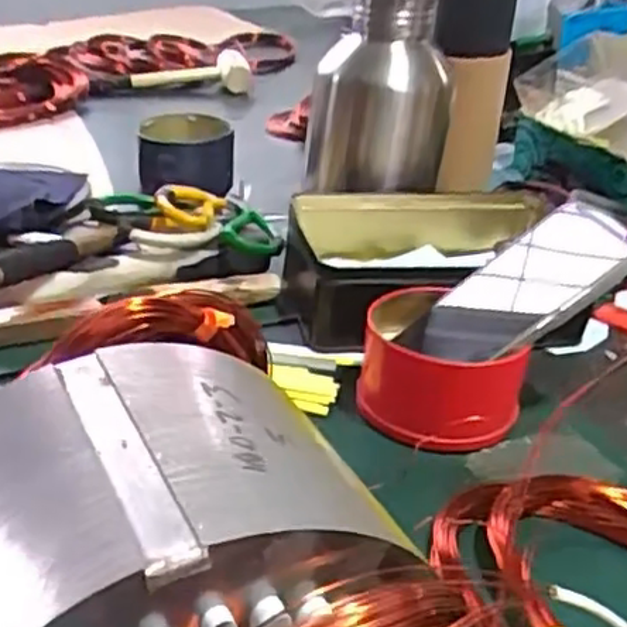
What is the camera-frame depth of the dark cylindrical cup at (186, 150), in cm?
85.1
